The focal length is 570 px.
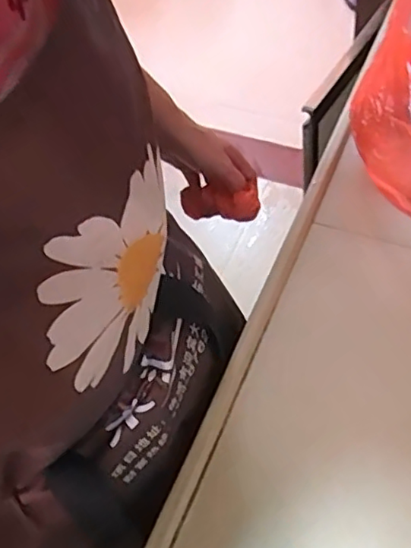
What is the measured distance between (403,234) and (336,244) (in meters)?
0.07

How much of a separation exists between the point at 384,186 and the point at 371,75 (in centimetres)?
11.5

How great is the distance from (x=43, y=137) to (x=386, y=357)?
1.346 ft

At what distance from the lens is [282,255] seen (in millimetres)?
602

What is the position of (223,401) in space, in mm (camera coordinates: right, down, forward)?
(18, 119, 522)

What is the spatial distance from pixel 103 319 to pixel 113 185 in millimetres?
70

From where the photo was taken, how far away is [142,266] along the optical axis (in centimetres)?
32.6

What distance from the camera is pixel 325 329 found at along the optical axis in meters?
0.56

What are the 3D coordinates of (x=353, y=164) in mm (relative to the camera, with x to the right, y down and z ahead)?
(168, -123, 635)

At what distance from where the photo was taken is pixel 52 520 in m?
0.39

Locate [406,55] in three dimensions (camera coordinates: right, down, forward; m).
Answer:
(0.190, -0.206, 0.533)

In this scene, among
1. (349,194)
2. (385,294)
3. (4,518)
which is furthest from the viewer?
(349,194)

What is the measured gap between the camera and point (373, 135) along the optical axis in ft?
1.89

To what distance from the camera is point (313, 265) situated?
59.9 cm

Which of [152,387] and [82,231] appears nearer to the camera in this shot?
[82,231]

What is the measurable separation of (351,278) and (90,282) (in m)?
0.36

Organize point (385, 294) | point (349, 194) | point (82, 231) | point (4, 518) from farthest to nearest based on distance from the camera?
point (349, 194)
point (385, 294)
point (4, 518)
point (82, 231)

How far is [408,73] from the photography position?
0.53 meters

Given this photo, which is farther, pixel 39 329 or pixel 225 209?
pixel 225 209

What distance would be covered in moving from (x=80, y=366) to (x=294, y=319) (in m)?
0.32

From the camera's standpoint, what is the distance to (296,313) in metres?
0.57

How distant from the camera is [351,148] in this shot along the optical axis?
0.64 meters
